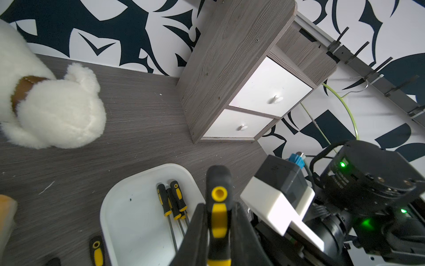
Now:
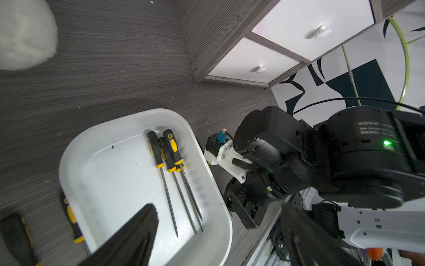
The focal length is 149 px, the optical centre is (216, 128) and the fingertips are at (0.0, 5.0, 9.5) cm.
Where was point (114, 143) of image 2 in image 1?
[132, 196]
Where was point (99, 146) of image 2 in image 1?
[120, 199]
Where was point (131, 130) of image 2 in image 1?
[145, 184]
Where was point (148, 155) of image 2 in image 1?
[158, 204]
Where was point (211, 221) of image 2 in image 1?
out of view
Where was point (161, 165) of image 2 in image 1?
[168, 213]
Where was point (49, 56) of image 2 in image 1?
[98, 136]
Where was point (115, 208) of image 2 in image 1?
[130, 255]
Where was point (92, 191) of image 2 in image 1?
[114, 238]
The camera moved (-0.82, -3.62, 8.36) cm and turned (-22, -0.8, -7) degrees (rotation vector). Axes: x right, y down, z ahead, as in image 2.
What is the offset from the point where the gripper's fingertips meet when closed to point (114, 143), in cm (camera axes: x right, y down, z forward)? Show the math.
Same point in image 1: (132, 196)
Lens distortion: small
With the camera's turn undone = (132, 196) rotated by (22, 0.8, 7) degrees = (137, 125)
Shift in x = 137 - 114 = 23 px
Pixels from centre = 137 - 216 = -79 px
Depth = (focal length * move right - pixels from centre * move ahead) / shift = (149 * (-0.82) - (-79) * 8.36) / 23 = (-122.18 - (-660.44)) / 23 = 538.26 / 23 = 23.4 cm
Right of the camera: about -16.1 cm
Down from the camera: about 2.2 cm
From the fingertips = (right, down, depth) - fingertips = (-16.1, 2.2, 23.4) - (0.0, 5.0, 9.5) = (-16.1, -2.8, 13.9) cm
Between the fingers? no
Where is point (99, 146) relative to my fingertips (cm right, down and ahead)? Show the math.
Same point in image 1: (120, 199)
Lens distortion: small
With the camera's turn undone = (120, 199) rotated by (22, 0.8, 7) degrees = (127, 126)
Shift in x = 127 - 99 = 28 px
Pixels from centre = 127 - 216 = -89 px
Depth = (focal length * move right - pixels from centre * move ahead) / shift = (149 * (-0.82) - (-89) * 8.36) / 28 = (-122.18 - (-744.04)) / 28 = 621.86 / 28 = 22.2 cm
Right of the camera = (x - centre x) * depth / focal length = (99 - 216) * 22.2 / 149 = -17.4 cm
Down from the camera = (y - centre y) * depth / focal length = (146 - 128) * 22.2 / 149 = 2.7 cm
From the fingertips = (right, down, depth) - fingertips = (-17.4, 2.7, 22.2) - (0.0, 5.0, 9.5) = (-17.4, -2.3, 12.7) cm
Between the fingers? no
